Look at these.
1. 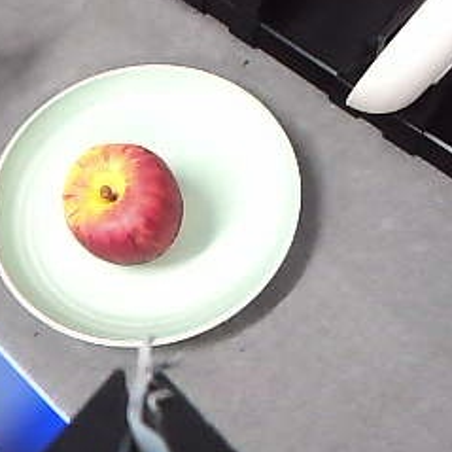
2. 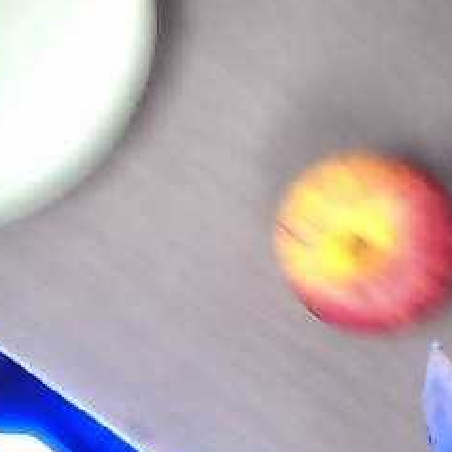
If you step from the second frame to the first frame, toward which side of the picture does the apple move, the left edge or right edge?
left edge

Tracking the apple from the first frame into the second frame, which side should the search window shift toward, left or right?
right

